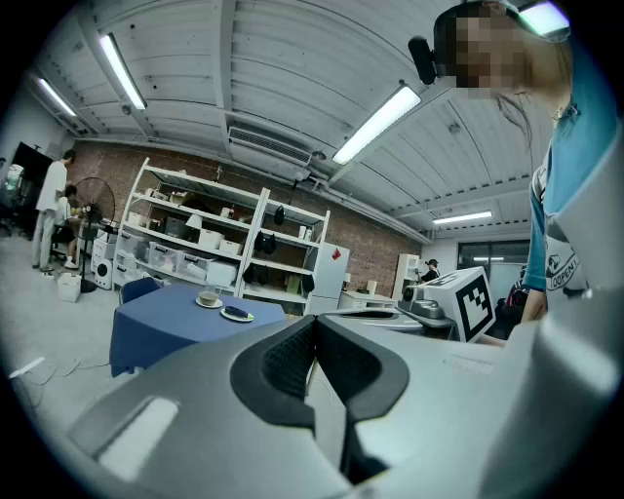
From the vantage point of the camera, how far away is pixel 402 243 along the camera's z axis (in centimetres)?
383.1

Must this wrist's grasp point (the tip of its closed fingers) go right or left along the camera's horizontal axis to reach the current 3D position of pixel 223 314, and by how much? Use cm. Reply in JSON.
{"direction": "left", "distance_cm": 45.8}

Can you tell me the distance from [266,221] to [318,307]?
1.670 metres

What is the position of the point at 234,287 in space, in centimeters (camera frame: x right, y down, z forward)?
(-101.5, 51.3, 170.2)

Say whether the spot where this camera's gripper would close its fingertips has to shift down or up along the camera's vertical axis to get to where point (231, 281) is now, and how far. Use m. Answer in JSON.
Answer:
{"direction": "down", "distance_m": 0.381}

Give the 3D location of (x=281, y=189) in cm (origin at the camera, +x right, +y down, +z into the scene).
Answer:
(-61.2, -106.9, 259.4)

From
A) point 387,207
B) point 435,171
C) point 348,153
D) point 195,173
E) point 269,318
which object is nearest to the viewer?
point 269,318

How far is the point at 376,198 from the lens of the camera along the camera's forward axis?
3.072m

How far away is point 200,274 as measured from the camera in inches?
60.14

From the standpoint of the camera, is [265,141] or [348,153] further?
[265,141]

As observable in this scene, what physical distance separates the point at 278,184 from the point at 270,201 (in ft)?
2.830

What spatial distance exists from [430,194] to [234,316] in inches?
133.80

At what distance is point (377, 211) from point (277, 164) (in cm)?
213.9

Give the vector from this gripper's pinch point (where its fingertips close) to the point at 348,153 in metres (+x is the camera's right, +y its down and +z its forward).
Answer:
(0.392, -1.146, 1.414)

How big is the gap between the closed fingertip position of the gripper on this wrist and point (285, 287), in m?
2.351

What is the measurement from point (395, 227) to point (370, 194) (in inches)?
47.35

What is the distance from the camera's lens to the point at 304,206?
2772 mm

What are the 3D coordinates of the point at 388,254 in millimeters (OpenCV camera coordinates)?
(1940, 210, 3597)

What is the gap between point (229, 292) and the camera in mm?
1715

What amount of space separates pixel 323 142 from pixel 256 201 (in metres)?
1.307

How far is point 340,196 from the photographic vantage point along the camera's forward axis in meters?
2.593

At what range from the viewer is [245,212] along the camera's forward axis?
2343mm

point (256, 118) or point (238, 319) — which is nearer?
point (238, 319)

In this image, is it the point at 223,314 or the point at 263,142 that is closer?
the point at 223,314

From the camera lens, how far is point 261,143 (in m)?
1.761

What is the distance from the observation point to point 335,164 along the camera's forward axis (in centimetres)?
231.6

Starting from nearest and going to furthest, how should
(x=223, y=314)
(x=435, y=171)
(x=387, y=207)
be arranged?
(x=223, y=314), (x=435, y=171), (x=387, y=207)
